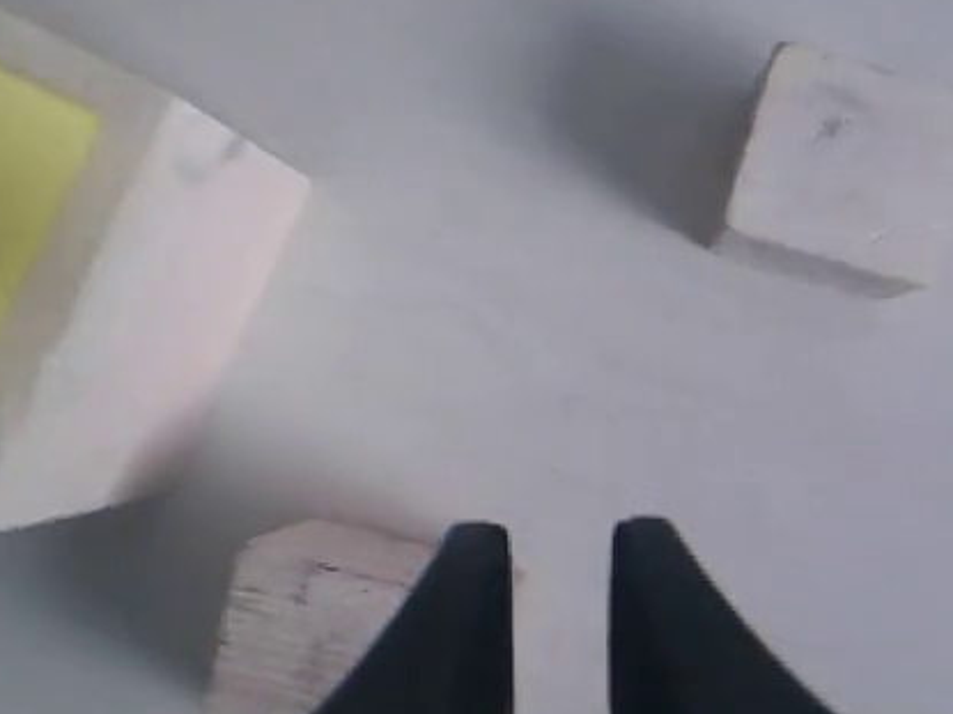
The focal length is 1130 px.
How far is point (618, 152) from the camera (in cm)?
26.7
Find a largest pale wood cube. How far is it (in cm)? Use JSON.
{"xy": [129, 301], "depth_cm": 20.3}
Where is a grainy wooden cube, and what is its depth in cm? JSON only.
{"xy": [318, 588], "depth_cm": 21.1}
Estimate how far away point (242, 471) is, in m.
0.265
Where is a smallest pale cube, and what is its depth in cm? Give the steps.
Position in the image: (839, 198)
Opposite edges: (746, 146), (946, 205)
Apparent span = √((946 − 746)² + (205 − 146)²) = 209 px
Real span ≈ 4.1 cm
Distance from the camera = focal length × real span / apparent span = 1130 × 4.1 / 209 = 22.2 cm
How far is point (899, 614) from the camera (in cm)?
25.4
